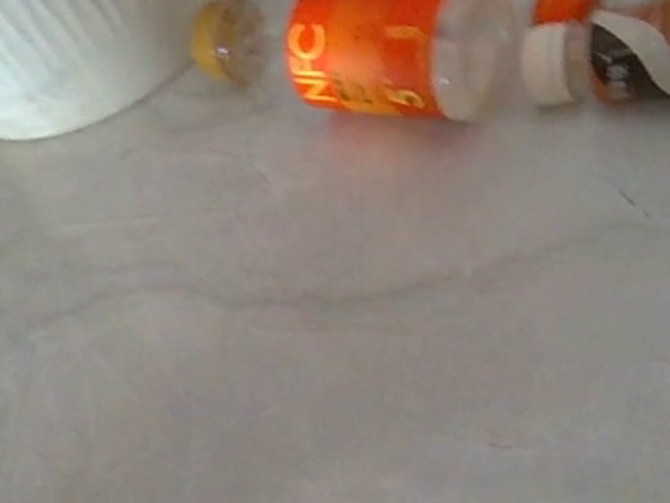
How broad is the white cap? Tell me briefly.
The white cap: about 0.025 m.
If I'm looking through this camera, how far away is the orange label @ (361, 35)? Answer in a sentence.
That's 0.334 m.
